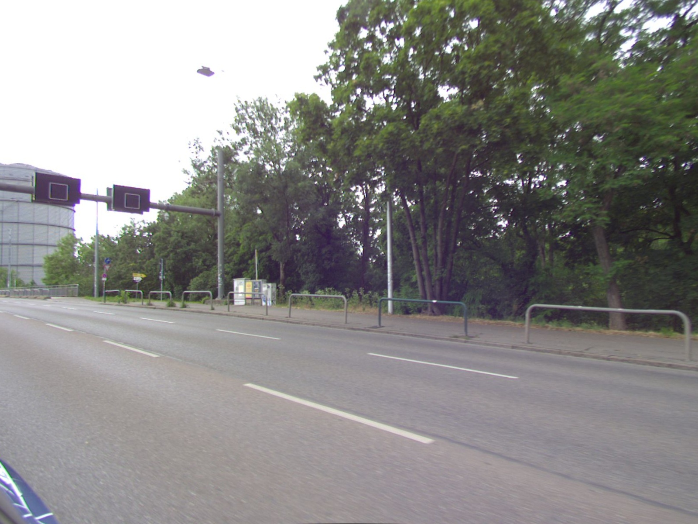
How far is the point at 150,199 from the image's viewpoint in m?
23.1

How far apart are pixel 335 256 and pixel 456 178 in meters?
18.2

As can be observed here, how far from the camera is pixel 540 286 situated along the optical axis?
1715 centimetres

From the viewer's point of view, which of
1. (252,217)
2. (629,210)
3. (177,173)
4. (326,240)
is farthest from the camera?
(326,240)

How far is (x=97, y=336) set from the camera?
11.5 meters

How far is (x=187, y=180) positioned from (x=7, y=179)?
36.3ft

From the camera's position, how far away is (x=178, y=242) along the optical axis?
42.1 metres

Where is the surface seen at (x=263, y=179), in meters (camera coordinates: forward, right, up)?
(25.71, -5.03, 4.73)

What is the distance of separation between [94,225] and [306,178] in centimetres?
3743

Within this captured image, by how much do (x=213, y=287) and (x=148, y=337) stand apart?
18433 millimetres

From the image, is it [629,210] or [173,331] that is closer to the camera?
[173,331]

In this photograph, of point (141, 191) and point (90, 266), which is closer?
point (141, 191)

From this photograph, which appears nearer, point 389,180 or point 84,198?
point 389,180

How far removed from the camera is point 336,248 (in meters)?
35.7

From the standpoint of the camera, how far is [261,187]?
23671 millimetres

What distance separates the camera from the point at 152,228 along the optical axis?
5111cm

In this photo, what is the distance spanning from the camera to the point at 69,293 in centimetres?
4817

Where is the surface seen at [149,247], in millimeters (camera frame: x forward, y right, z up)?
(52589, -23916, 1701)

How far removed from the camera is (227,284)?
3033 centimetres

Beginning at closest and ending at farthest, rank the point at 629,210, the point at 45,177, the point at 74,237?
the point at 629,210 → the point at 45,177 → the point at 74,237

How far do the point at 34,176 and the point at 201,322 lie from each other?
1086 centimetres

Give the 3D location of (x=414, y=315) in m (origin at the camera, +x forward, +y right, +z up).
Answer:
(17.42, 2.65, -2.08)

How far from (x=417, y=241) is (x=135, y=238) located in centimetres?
4124
